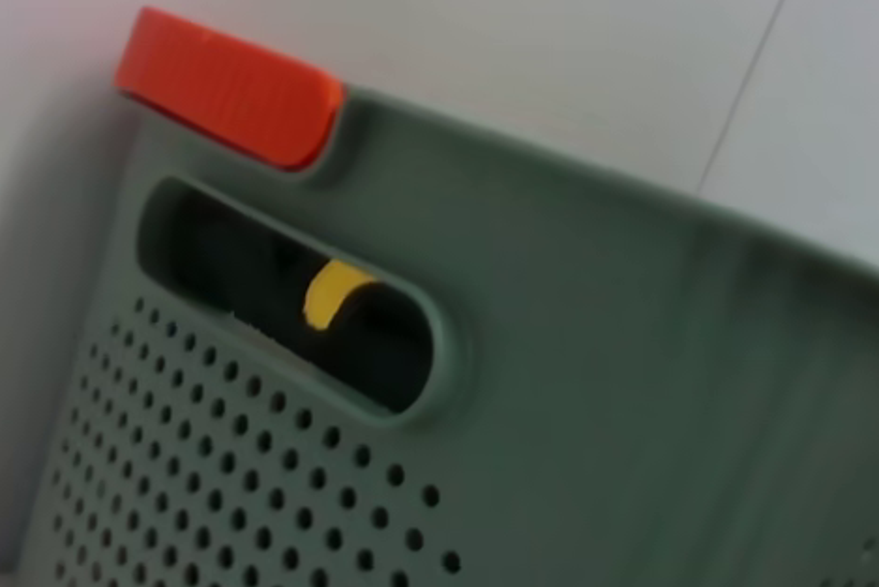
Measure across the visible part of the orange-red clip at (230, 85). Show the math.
True size ≈ 2.5 cm
Endpoints: (210, 135), (248, 41)
Size in pixels = √((248 − 210)² + (135 − 41)²) = 101 px
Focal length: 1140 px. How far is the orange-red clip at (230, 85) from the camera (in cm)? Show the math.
Depth = focal length × true size ÷ size in pixels = 1140 × 2.5 ÷ 101 = 28.2 cm
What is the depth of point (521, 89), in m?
0.495
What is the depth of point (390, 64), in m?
0.450
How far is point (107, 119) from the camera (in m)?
0.388
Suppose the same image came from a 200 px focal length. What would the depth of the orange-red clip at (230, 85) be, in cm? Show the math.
Depth = focal length × true size ÷ size in pixels = 200 × 2.5 ÷ 101 = 5.0 cm
